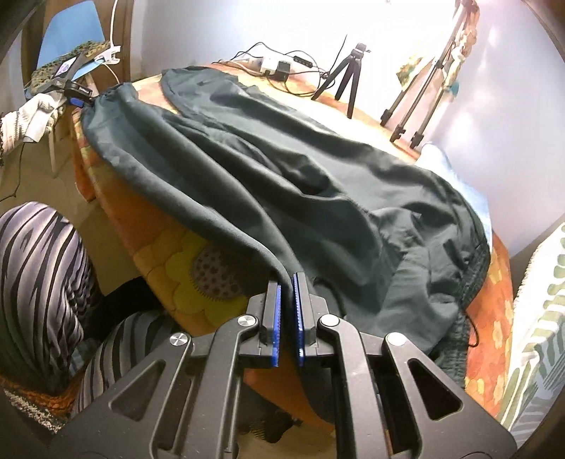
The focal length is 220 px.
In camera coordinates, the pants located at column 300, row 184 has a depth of two hundred forty-eight millimetres.
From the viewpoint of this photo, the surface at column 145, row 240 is one hundred ninety-three millimetres away.
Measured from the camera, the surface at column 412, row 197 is two hundred ninety-seven millimetres away.
